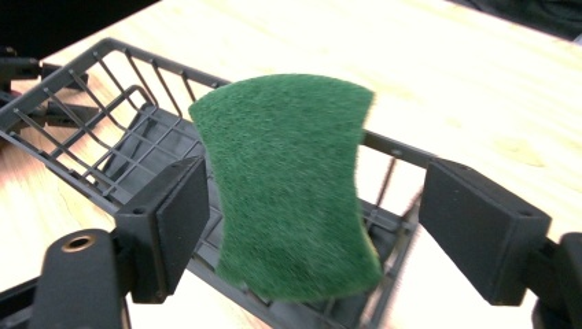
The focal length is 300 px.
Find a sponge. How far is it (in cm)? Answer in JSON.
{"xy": [279, 121], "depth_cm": 12.0}
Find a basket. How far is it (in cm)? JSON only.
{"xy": [110, 132], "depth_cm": 30.1}
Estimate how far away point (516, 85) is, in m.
0.287
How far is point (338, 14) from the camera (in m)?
0.382
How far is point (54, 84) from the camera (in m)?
0.190
